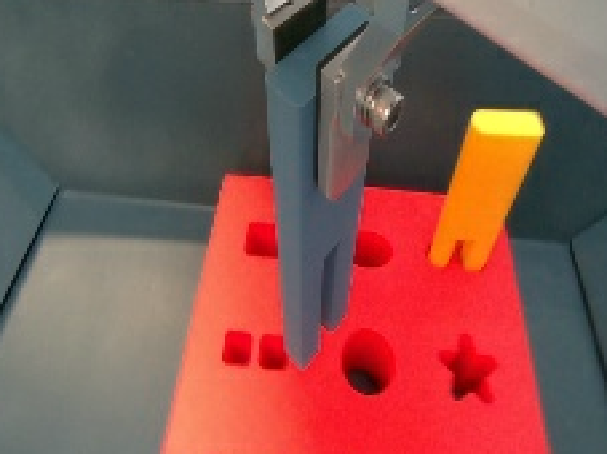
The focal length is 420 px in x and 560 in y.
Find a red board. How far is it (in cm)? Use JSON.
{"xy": [415, 433], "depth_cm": 25.3}
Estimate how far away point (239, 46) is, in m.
0.326
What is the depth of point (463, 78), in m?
0.316
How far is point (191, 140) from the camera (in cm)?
36.9
